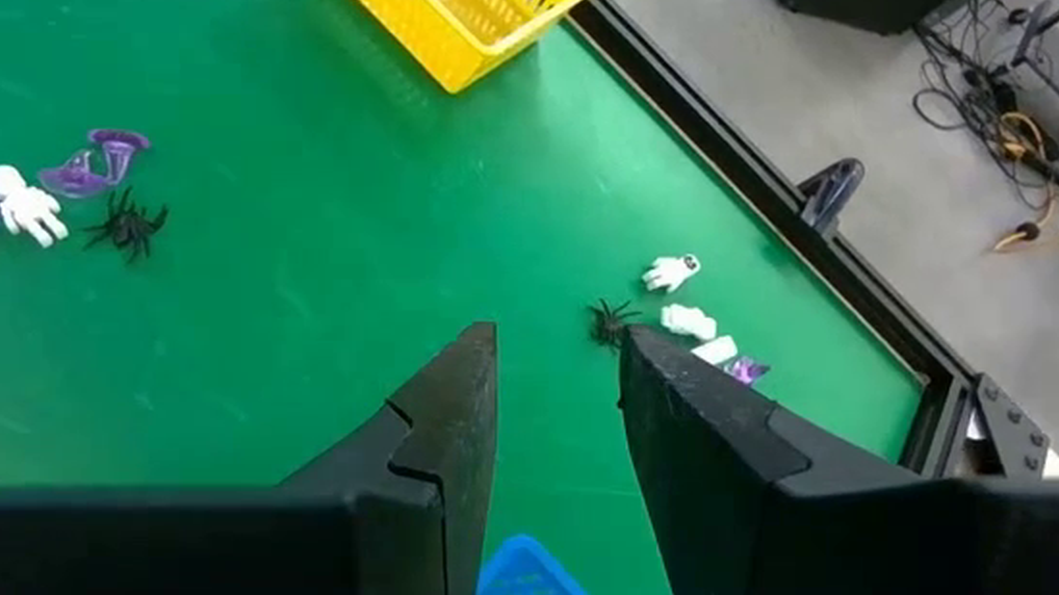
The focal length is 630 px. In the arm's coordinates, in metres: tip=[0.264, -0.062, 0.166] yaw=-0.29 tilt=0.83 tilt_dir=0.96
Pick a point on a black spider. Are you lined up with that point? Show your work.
Black spider: pixel (129, 228)
Spot straight below the gripper: (398, 460)
Offset right in the image ~ -0.121 m
Offset up in the image ~ 0.087 m
Image right, in the arm's axes = (cos(yaw), sin(yaw)) = (cos(-0.29), sin(-0.29)) = (0.958, -0.286)
Image up, in the arm's axes = (-sin(yaw), cos(yaw)) = (0.286, 0.958)
Move = offset right * image right + offset up * image up = -0.121 * (0.958, -0.286) + 0.087 * (0.286, 0.958) = (-0.091, 0.118) m
Goal = tip + move = (0.264, -0.062) + (-0.091, 0.118) = (0.173, 0.056) m
Distance to move = sqrt((-0.091)**2 + 0.118**2) = 0.149 m
Lined up (within 0.02 m)? 0.149 >= 0.02, so no
